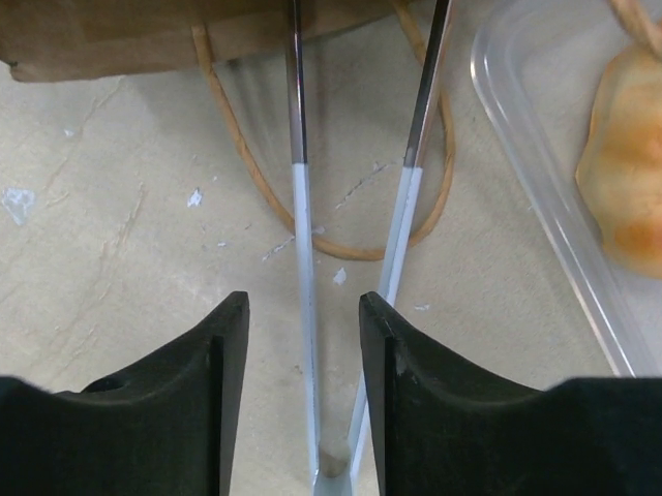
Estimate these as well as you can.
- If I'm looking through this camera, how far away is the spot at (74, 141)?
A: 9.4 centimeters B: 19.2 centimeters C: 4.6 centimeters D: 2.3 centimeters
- B
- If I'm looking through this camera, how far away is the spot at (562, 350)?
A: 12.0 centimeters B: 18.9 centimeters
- B
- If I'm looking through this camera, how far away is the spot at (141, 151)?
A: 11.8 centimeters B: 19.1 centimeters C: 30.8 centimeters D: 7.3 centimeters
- B
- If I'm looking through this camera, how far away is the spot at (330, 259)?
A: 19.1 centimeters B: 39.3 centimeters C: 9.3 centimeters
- A
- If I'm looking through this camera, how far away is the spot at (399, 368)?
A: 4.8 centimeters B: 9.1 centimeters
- B
